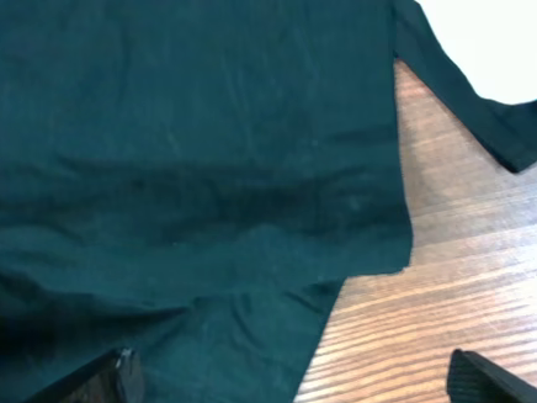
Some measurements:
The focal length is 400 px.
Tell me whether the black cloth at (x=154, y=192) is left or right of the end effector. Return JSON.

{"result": "left"}

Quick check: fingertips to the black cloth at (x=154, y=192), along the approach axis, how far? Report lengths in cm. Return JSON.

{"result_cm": 17.3}

